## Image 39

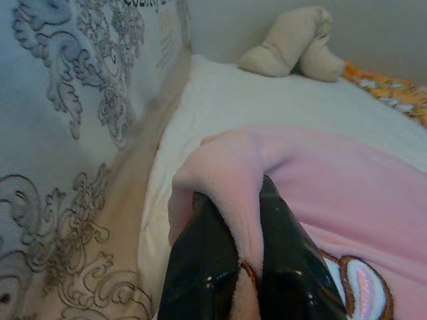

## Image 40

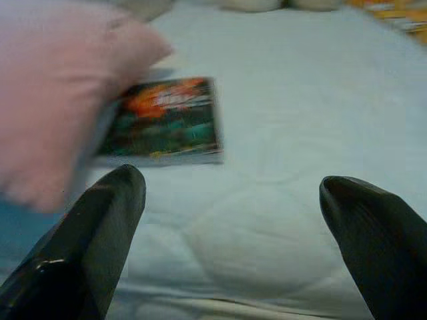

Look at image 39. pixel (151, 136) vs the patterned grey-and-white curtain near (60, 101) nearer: the patterned grey-and-white curtain near (60, 101)
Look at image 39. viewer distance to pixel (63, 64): 25.9 centimeters
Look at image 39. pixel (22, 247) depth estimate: 21.1 centimeters
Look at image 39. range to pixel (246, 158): 8.6 centimeters
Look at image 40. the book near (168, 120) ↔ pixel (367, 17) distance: 96.2 centimeters
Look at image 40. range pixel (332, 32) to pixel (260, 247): 79.8 centimeters
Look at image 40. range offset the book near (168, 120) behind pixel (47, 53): 8.1 centimeters
